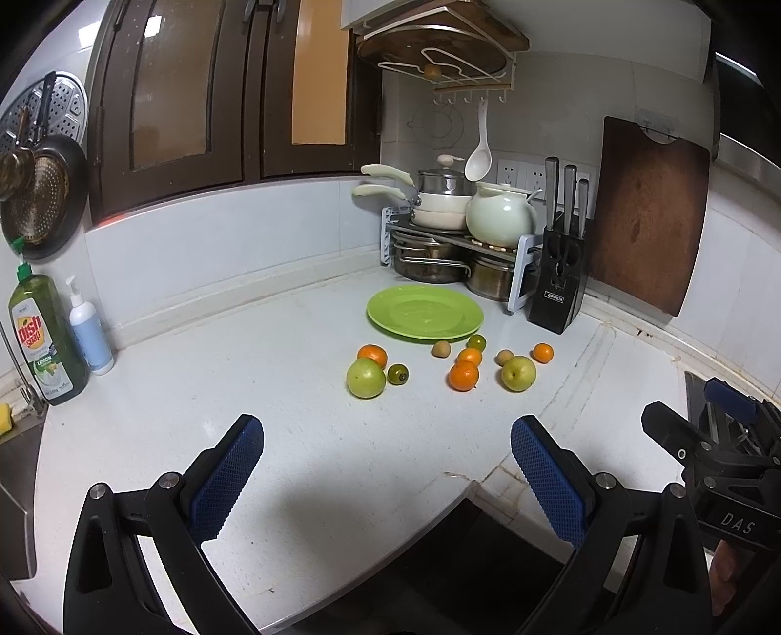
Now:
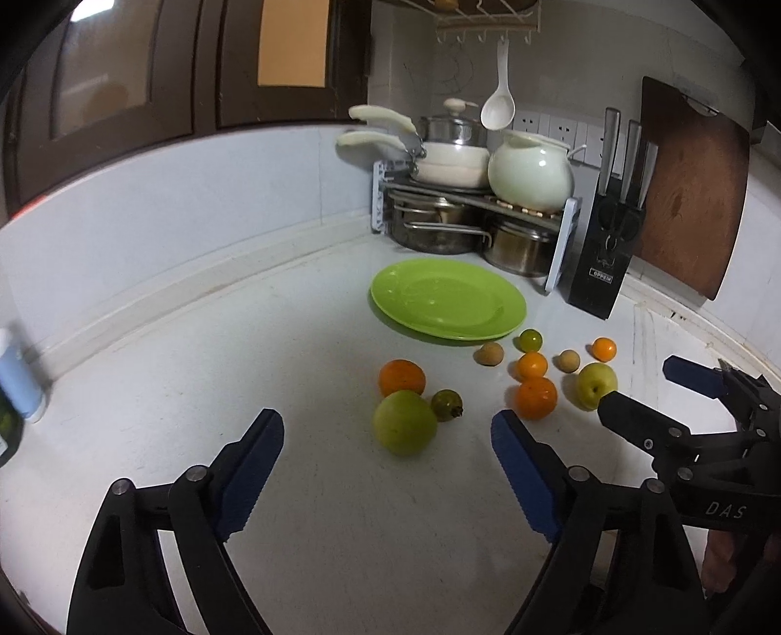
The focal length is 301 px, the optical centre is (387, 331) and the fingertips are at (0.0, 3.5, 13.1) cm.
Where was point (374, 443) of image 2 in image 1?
[347, 392]
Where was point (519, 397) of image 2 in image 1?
[451, 374]
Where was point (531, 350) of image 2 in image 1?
[473, 348]
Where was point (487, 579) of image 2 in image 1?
[400, 474]
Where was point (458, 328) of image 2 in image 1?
[426, 332]
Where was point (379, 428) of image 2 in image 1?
[348, 377]
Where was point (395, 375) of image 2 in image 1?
[367, 352]
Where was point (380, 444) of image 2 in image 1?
[348, 390]
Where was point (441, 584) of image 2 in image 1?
[368, 471]
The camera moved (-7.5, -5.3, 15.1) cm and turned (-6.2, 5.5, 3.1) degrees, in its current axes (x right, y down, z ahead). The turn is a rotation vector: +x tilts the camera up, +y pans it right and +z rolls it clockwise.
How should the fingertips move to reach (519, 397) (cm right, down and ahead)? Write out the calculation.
Match in image 1: (451, 374)
Lens distortion: too large to triangulate
Depth by eye ~ 25.6 cm
Right of the camera ~ 12.3 cm
Down from the camera ~ 6.1 cm
From the fingertips = (right, down, depth) - fingertips = (12.3, 6.1, 25.6) - (0.0, 3.5, 13.1) = (12.3, 2.6, 12.5) cm
Between the fingers? no
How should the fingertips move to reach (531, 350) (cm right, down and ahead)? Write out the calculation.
Match in image 1: (473, 348)
Lens distortion: too large to triangulate
Depth by eye ~ 33.1 cm
Right of the camera ~ 17.2 cm
Down from the camera ~ 2.2 cm
From the fingertips = (right, down, depth) - fingertips = (17.2, 2.2, 33.1) - (0.0, 3.5, 13.1) = (17.2, -1.3, 20.0) cm
Between the fingers? no
